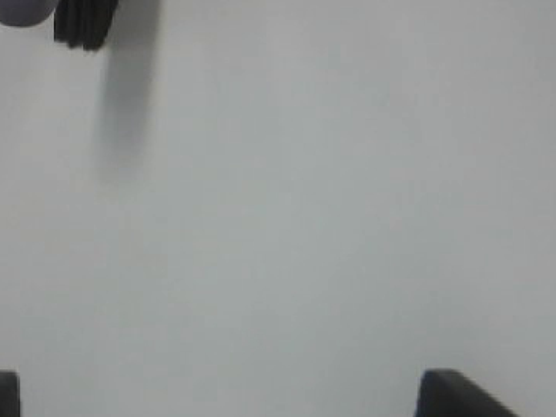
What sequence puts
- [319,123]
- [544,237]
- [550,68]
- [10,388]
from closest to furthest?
[10,388], [544,237], [319,123], [550,68]

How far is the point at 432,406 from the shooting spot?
11.3 centimetres

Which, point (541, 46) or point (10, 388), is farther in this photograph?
point (541, 46)

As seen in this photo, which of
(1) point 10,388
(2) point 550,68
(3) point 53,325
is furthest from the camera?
(2) point 550,68

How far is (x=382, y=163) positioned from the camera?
0.47 metres

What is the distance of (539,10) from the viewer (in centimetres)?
58.9

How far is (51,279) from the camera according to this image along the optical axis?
0.40m

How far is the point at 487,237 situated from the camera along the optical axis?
447 millimetres

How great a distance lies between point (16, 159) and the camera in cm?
44.4

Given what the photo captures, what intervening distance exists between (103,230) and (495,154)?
244 mm

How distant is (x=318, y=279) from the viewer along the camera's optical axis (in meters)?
0.41

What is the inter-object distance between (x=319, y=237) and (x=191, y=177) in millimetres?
83

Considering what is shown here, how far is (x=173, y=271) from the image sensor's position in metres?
0.41

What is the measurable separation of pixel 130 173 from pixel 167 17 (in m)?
0.15

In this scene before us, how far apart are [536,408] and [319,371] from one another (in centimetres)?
10.5

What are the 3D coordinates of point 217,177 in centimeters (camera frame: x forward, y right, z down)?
(45.3, -3.5, -1.8)

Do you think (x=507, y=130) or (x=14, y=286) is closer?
(x=14, y=286)

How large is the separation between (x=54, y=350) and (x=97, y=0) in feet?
0.80

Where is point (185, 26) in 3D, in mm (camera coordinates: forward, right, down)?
(538, -65, -127)

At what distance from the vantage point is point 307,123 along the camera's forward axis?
490 millimetres

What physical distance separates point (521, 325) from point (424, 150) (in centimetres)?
12.8

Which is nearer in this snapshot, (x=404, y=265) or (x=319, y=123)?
(x=404, y=265)

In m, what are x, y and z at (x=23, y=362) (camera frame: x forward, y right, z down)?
(0.363, -0.123, 0.074)
